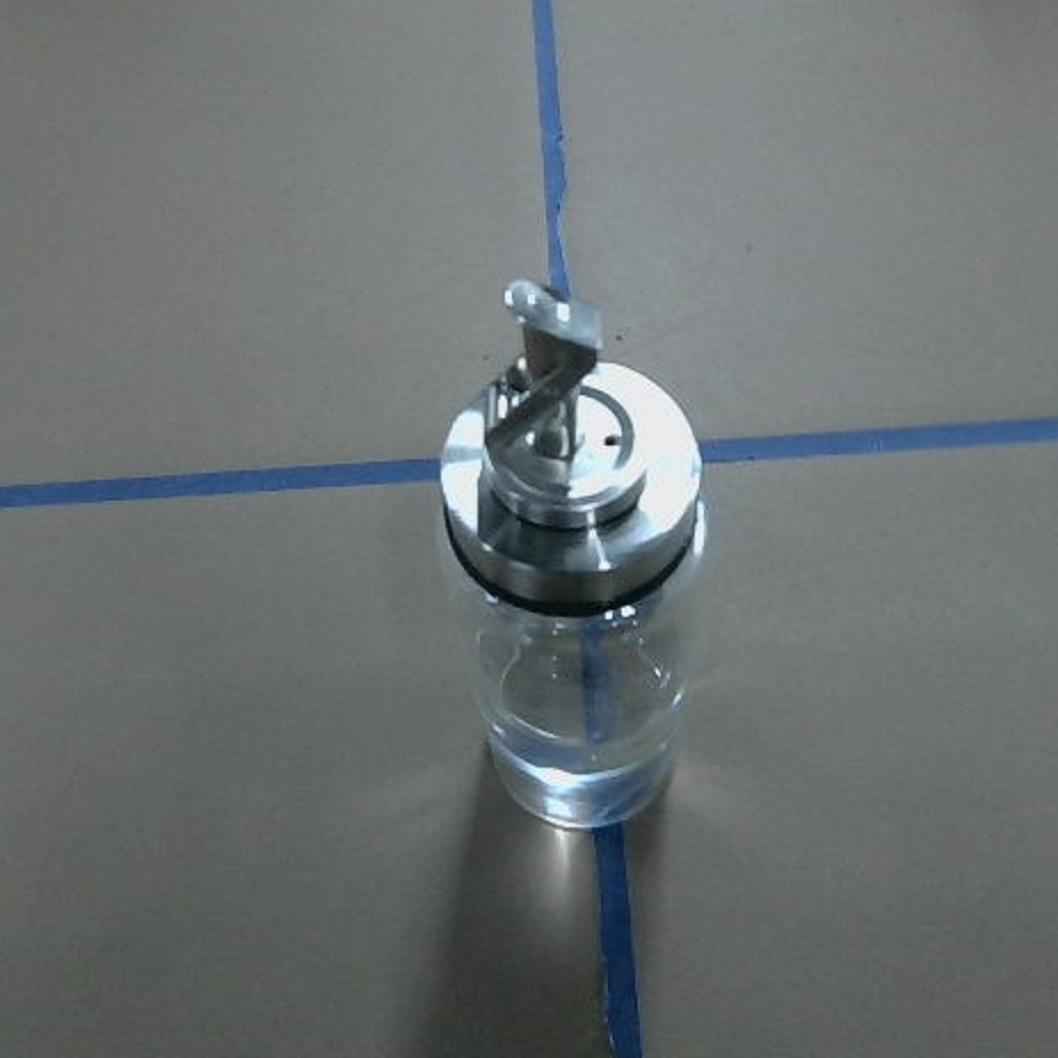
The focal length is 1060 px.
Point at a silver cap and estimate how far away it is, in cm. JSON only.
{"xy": [572, 462], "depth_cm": 19.9}
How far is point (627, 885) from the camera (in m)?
0.325
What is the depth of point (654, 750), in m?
0.301
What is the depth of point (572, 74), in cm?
51.3
